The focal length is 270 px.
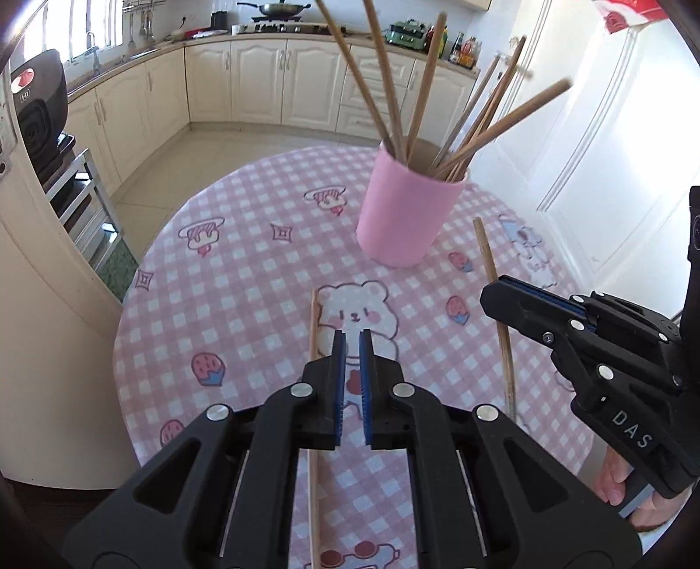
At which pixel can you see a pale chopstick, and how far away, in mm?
[313, 324], 217 mm

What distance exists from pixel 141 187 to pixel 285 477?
5.974 ft

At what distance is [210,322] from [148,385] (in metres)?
0.08

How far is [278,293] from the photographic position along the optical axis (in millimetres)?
229

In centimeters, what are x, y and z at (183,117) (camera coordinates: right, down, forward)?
(-129.4, -116.4, 152.2)

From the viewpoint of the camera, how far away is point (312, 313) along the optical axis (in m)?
0.22

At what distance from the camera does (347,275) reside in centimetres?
25.3

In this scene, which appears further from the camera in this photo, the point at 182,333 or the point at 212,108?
the point at 212,108

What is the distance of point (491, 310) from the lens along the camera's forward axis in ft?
0.38

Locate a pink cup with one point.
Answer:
(404, 210)

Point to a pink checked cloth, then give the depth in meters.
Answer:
(245, 280), 0.230 meters

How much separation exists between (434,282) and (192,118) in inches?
89.60

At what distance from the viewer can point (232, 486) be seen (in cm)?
4.9

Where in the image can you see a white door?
(613, 153)

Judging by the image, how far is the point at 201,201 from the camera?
0.28m

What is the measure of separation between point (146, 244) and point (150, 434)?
124.6 cm

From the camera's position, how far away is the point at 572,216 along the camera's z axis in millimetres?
411

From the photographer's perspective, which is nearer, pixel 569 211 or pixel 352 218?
pixel 352 218

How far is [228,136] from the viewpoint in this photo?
164.8 cm

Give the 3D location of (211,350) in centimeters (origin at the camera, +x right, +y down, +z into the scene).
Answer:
(-11.2, 6.4, 18.6)

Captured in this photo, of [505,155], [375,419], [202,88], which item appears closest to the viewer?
[375,419]
